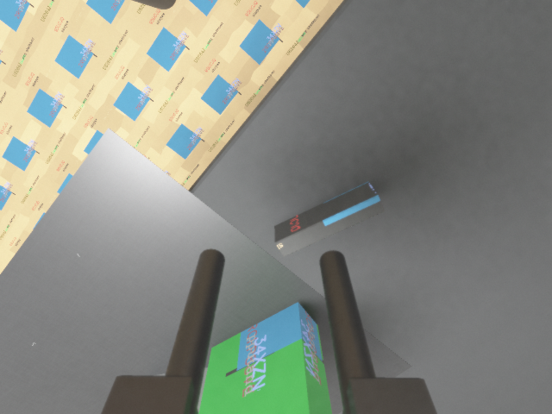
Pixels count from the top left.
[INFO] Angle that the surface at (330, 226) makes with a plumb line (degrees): 90°
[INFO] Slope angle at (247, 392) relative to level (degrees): 90°
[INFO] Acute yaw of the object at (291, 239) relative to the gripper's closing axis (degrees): 29°
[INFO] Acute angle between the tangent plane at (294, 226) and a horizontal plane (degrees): 90°
